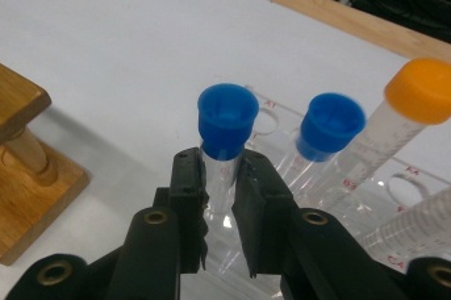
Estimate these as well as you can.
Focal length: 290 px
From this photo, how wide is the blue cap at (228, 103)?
About 1.3 cm
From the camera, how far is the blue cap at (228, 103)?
About 7.1 cm
